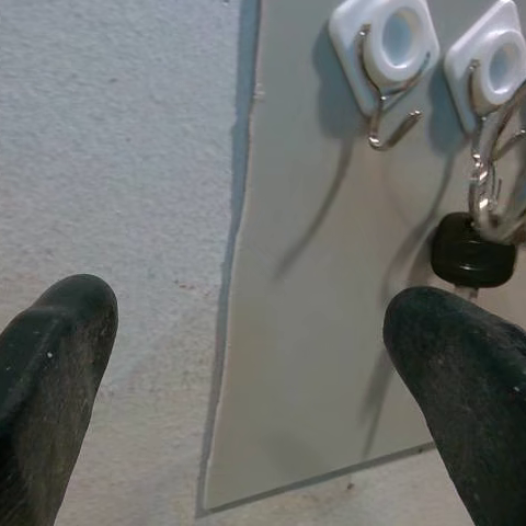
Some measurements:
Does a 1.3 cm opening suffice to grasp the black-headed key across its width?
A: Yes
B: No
B

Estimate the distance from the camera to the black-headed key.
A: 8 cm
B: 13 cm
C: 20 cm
C

